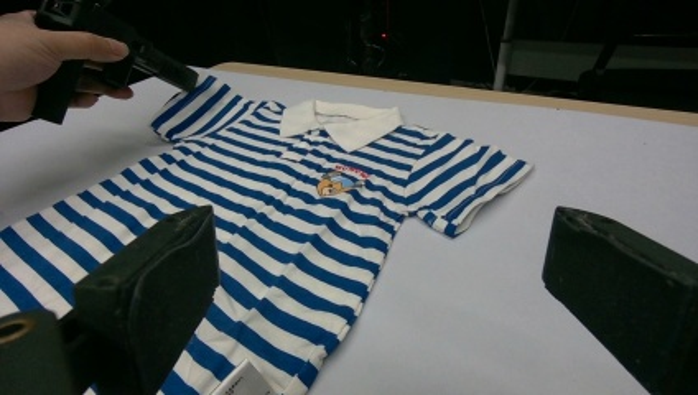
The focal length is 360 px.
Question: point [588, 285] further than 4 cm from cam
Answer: Yes.

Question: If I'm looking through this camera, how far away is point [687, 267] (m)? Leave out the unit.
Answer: 0.062

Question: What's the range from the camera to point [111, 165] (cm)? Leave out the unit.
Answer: 35.6

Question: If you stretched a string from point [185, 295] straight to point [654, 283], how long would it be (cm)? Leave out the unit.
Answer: 8.6

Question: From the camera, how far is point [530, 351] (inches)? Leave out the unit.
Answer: 6.8

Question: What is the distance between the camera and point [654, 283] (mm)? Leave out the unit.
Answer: 63

